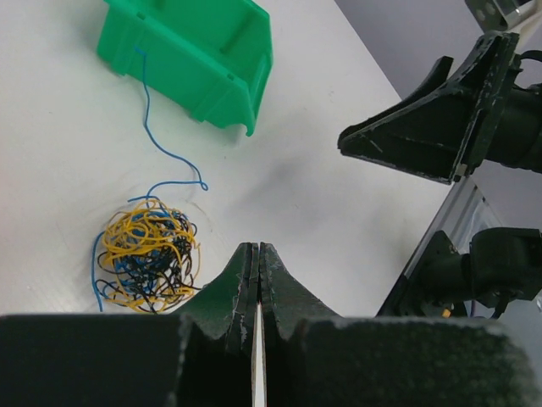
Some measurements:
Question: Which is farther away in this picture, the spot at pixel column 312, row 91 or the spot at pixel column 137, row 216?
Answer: The spot at pixel column 312, row 91.

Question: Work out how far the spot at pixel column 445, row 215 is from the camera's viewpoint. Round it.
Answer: 0.64 m.

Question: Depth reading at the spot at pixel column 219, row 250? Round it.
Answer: 0.36 m.

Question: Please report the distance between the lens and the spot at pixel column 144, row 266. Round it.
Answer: 0.29 m.

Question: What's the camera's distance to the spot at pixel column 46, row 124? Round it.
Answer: 0.30 m.

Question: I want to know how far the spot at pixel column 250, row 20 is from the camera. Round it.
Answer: 0.40 m.

